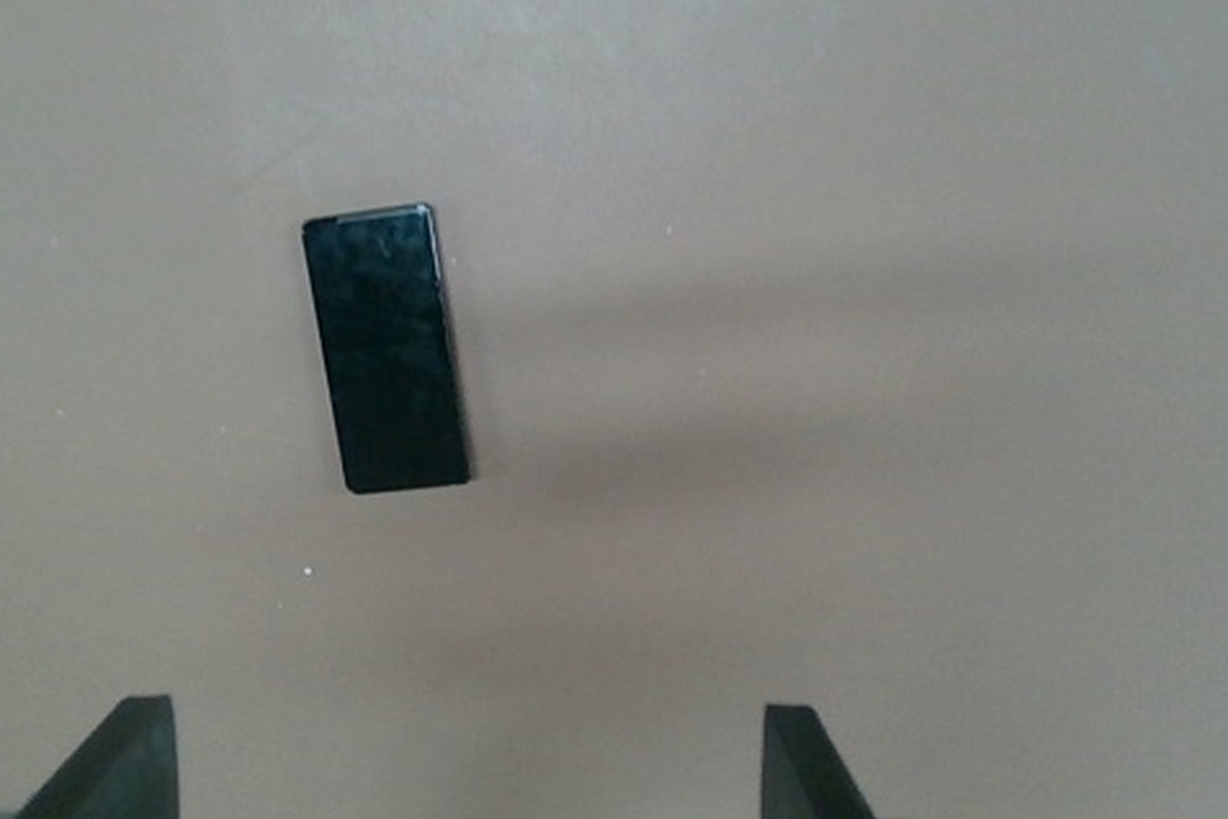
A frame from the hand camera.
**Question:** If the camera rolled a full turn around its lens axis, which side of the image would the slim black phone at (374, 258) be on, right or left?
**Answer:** Left.

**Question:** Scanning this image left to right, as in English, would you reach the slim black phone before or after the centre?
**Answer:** Before.

